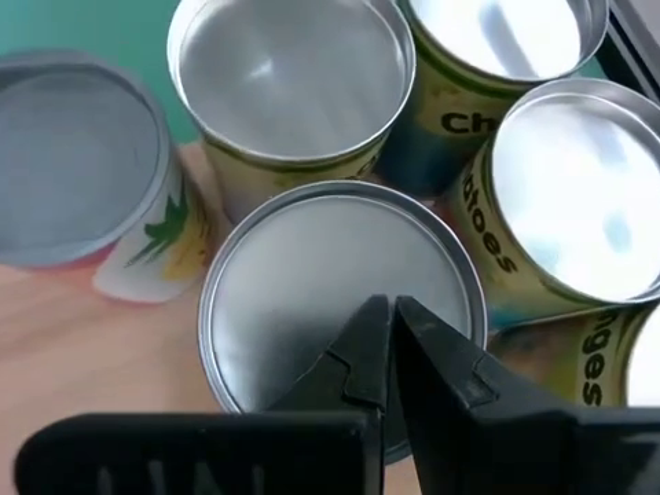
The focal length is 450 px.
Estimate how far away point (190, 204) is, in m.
0.150
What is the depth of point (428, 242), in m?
0.119
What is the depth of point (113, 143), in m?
0.127
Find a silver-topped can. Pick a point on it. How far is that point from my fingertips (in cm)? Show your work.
Where the fingertips would meet: at (400, 323), depth ≈ 10.9 cm
Silver-topped can: at (292, 69), depth ≈ 12.1 cm
Ahead = object depth - fingertip depth = 12.1 - 10.9 = 1.2 cm
Right of the fingertips ≈ -2.8 cm
Down from the fingertips ≈ -6.6 cm
Straight-line distance = √(ahead² + right² + down²) = √(1.2² + (-2.8)² + (-6.6)²) = 7.3 cm
